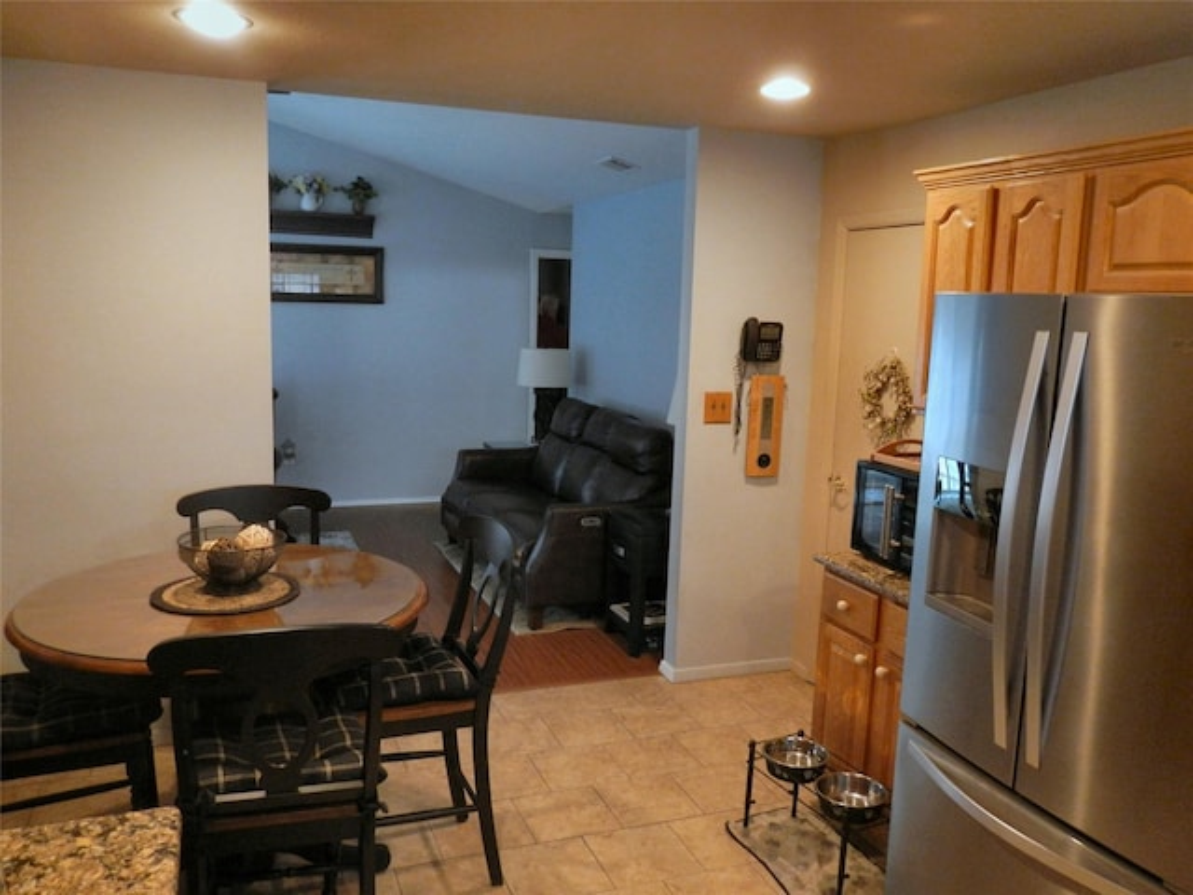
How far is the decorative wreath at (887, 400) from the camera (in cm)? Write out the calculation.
Edges: (882, 357), (898, 440)
True size ≈ 32.6 cm
Apparent size = √((898 − 882)² + (440 − 357)²) = 85 px
Focal length ≈ 970 px
Distance = focal length × true size / apparent size = 970 × 32.6 / 85 = 372.0 cm
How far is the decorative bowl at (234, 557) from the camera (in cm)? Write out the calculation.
Edges: (178, 553), (279, 548)
True size ≈ 27.5 cm
Apparent size = √((279 − 178)² + (553 − 548)²) = 101 px
Distance = focal length × true size / apparent size = 970 × 27.5 / 101 = 264.1 cm
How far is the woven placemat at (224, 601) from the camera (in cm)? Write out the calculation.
Edges: (149, 599), (300, 590)
True size ≈ 40.5 cm
Apparent size = √((300 − 149)² + (599 − 590)²) = 151 px
Distance = focal length × true size / apparent size = 970 × 40.5 / 151 = 260.2 cm
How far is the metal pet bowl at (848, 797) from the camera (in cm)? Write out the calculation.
Edges: (817, 796), (889, 796)
True size ≈ 21.6 cm
Apparent size = 889 − 817 = 72 px
Distance = focal length × true size / apparent size = 970 × 21.6 / 72 = 291.0 cm
